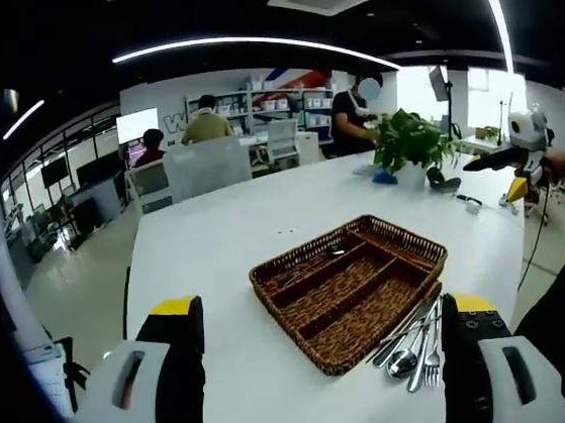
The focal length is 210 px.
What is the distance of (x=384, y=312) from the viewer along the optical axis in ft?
1.01

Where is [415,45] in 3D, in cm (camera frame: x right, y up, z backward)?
(292.5, 393.0, -308.1)

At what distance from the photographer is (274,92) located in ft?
17.05

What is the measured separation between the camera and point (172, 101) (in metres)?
4.54

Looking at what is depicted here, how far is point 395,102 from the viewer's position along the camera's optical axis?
480.2 centimetres

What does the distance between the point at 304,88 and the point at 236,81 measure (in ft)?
6.50

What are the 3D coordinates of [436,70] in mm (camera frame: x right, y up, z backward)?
(1379, 1351, -1267)

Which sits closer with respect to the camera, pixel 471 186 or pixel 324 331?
pixel 324 331

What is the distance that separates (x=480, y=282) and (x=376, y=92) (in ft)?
4.99

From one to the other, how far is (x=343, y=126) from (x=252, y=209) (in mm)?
1101

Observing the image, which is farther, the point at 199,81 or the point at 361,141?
the point at 199,81

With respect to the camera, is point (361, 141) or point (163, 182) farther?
point (163, 182)

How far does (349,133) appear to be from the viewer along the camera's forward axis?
147.3 cm

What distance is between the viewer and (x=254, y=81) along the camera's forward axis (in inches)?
193.11

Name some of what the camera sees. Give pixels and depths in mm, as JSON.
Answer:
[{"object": "potted green plant", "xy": [413, 146], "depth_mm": 641}]

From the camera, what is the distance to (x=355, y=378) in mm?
217

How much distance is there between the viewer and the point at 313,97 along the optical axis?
17.682 ft

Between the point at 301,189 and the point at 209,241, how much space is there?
1.528 feet
